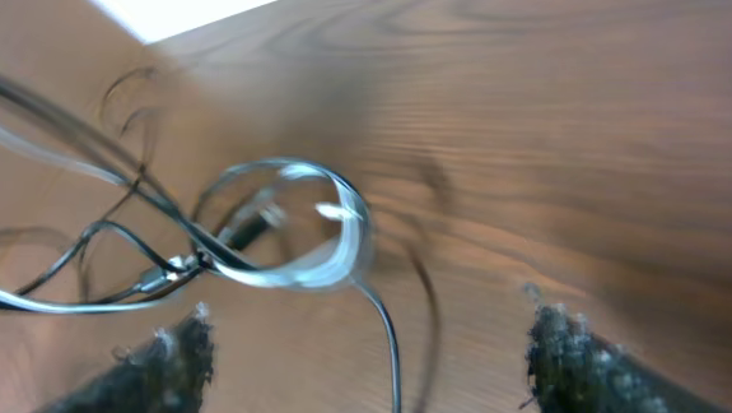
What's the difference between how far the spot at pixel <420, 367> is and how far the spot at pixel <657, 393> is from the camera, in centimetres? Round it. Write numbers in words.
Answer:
Eighteen centimetres.
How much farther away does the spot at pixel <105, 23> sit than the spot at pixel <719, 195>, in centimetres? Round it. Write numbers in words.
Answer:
Sixty-four centimetres.
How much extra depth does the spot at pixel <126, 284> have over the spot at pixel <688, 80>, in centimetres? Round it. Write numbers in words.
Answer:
Twenty-three centimetres.
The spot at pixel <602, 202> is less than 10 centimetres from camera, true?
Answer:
No.
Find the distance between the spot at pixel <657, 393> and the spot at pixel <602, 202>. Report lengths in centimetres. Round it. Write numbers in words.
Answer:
Twenty centimetres.
